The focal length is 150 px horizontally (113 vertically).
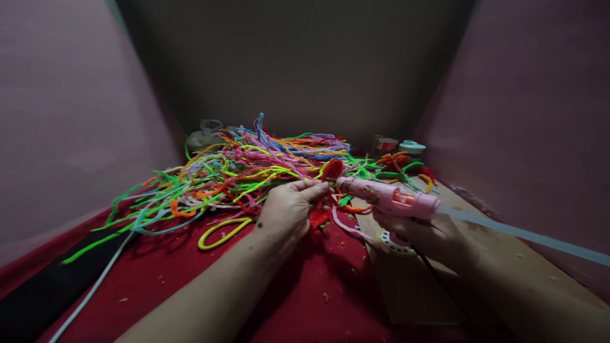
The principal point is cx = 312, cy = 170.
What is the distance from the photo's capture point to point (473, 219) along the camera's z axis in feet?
0.946

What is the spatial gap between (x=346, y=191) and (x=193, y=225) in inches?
11.46

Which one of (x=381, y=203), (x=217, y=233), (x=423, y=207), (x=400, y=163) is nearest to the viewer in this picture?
(x=423, y=207)

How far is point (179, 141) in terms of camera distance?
0.465m

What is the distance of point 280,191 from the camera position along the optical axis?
7.71 inches

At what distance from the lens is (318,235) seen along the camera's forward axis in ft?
0.846

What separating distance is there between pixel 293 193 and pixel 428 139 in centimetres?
46.1

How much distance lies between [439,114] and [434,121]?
26 mm

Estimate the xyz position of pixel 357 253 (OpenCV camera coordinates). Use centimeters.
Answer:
(6.8, 16.7, 23.0)

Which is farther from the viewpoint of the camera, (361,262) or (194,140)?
(194,140)

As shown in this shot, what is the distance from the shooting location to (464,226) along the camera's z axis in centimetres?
27.4

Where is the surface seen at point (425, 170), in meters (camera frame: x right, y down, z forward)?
(0.318, -0.002, 0.426)

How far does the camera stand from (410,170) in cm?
46.3

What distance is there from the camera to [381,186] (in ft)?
0.508

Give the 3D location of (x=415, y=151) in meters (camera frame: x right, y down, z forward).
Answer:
(0.294, -0.074, 0.432)

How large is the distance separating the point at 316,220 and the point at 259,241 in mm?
148

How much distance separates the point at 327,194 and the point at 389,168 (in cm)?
32.5

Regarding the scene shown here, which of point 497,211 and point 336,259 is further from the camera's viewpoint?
point 497,211

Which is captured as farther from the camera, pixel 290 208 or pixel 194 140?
pixel 194 140

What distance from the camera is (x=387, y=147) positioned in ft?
1.498

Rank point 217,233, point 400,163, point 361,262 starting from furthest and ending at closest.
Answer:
point 400,163
point 217,233
point 361,262

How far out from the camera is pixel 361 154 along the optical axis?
21.17 inches

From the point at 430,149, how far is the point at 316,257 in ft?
1.498
